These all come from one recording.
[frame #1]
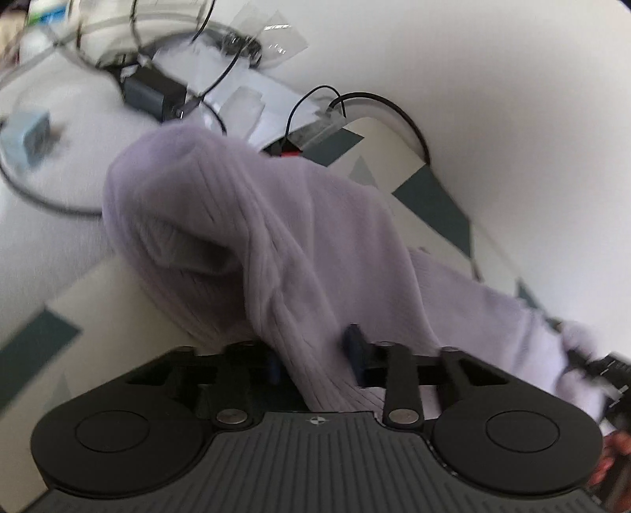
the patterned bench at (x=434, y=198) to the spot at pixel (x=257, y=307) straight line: 0.25 metres
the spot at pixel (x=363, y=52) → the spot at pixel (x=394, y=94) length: 0.06 metres
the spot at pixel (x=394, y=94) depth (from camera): 0.29 metres
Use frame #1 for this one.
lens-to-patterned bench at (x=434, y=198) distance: 0.29 metres
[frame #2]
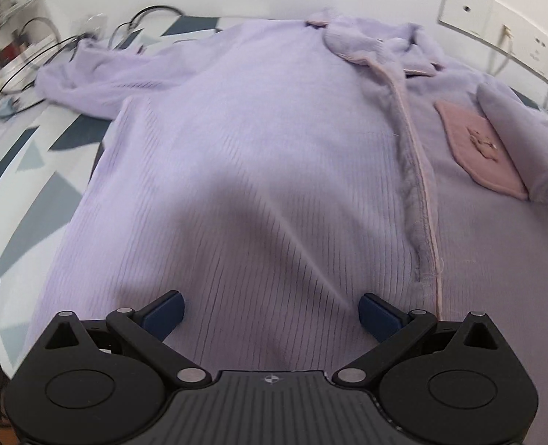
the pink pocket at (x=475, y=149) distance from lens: 0.20 metres
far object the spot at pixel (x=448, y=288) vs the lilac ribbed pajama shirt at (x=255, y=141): The lilac ribbed pajama shirt at (x=255, y=141)
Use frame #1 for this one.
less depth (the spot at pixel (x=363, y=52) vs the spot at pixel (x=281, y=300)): The spot at pixel (x=281, y=300)
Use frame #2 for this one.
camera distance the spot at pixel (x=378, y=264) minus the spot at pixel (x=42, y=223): -0.04 metres
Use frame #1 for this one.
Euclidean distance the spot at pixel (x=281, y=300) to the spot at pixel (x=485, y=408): 0.08 metres
